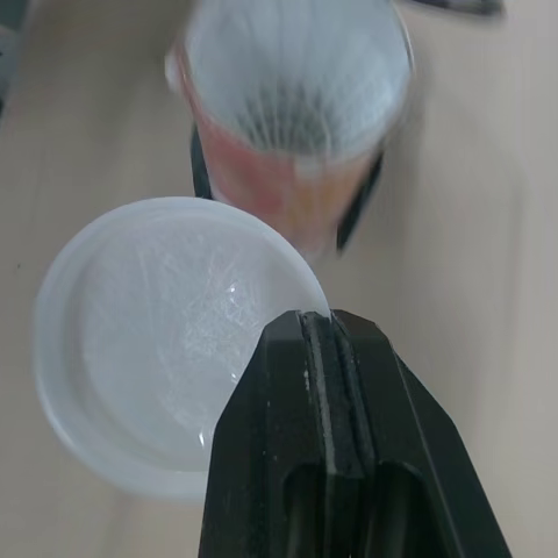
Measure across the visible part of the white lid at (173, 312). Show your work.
Actual size: about 6.8 cm
Endpoints: (76, 456), (242, 211)
Size in pixels = sqrt((242 - 76)^2 + (456 - 211)^2) = 296 px
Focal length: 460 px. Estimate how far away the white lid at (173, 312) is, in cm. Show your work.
Depth = focal length * actual size / size in pixels = 460 * 6.8 / 296 = 10.6 cm
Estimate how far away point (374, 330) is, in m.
0.079
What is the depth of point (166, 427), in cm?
11.0
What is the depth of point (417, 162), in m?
0.293
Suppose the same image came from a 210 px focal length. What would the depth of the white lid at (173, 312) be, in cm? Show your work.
Depth = focal length * actual size / size in pixels = 210 * 6.8 / 296 = 4.8 cm
